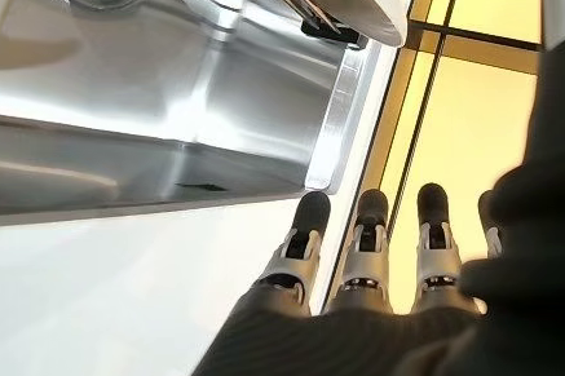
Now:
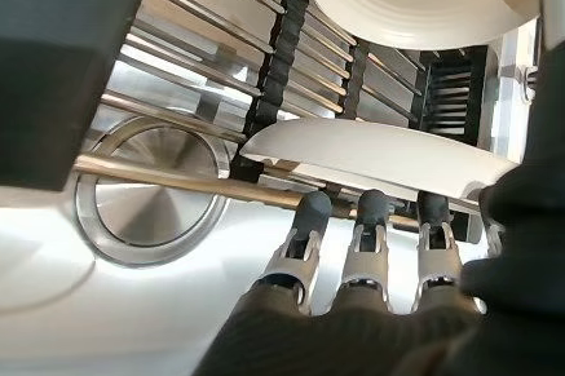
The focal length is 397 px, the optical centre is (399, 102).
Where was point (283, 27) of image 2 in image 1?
out of view
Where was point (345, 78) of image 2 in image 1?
out of view
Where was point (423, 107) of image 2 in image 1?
out of view
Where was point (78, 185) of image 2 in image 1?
out of view
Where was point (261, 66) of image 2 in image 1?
out of view
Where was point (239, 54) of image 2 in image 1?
out of view
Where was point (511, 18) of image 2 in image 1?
out of view
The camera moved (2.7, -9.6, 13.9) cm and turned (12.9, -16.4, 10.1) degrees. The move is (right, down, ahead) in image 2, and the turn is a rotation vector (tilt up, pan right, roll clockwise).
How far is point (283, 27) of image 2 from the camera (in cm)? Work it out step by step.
Same point in image 1: out of view, so can't triangulate
Depth ≈ 28.8 cm
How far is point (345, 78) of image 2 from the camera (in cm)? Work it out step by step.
Same point in image 1: out of view, so can't triangulate
Depth ≈ 35.1 cm
